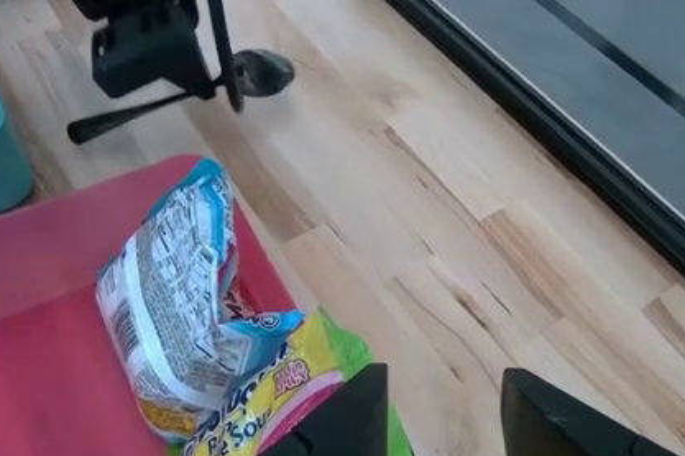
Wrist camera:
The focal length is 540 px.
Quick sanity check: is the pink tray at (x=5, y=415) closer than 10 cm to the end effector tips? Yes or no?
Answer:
No.
